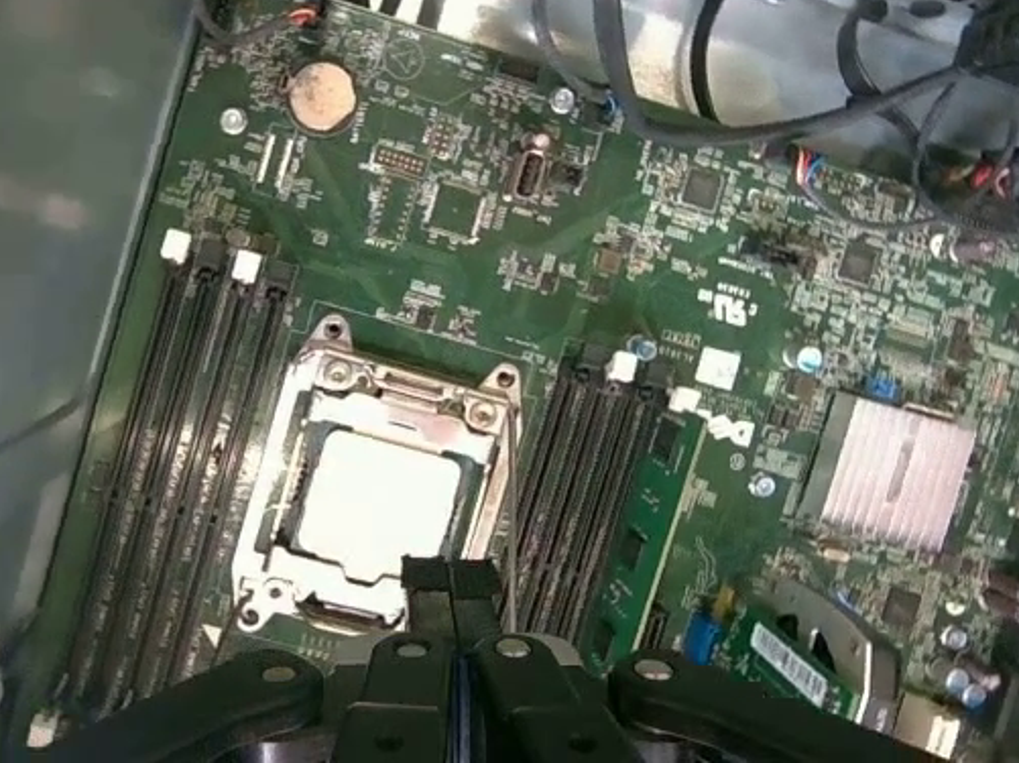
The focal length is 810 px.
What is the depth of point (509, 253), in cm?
25.6
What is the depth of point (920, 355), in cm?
26.9
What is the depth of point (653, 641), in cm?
25.7
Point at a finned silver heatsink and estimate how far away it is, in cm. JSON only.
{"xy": [897, 468], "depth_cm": 25.6}
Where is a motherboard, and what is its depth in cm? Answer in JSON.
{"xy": [446, 226], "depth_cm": 25.4}
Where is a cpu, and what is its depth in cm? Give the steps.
Pixel: (381, 495)
Edges: (305, 493), (446, 531)
Apparent span = √((446 - 305)² + (531 - 493)²) = 146 px
Actual span ≈ 4.6 cm
Depth = focal length · actual span / apparent span = 810 · 4.6 / 146 = 25.5 cm
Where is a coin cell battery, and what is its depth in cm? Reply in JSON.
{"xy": [320, 96], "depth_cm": 24.2}
